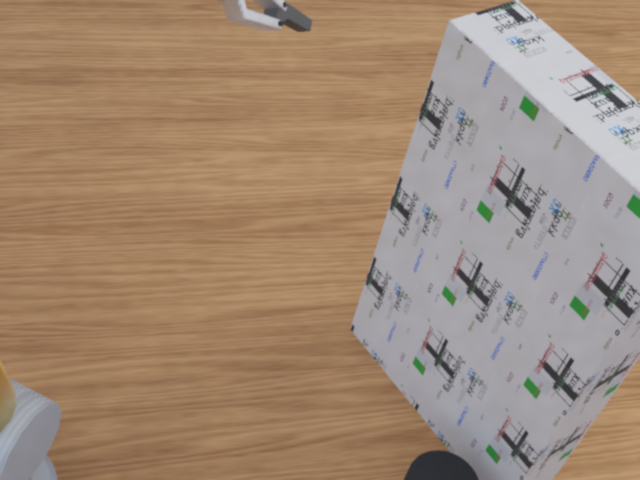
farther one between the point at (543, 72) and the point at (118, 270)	the point at (118, 270)
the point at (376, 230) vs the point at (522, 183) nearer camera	the point at (522, 183)
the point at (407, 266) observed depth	0.690 m
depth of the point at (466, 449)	0.709 m
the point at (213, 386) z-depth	0.732 m
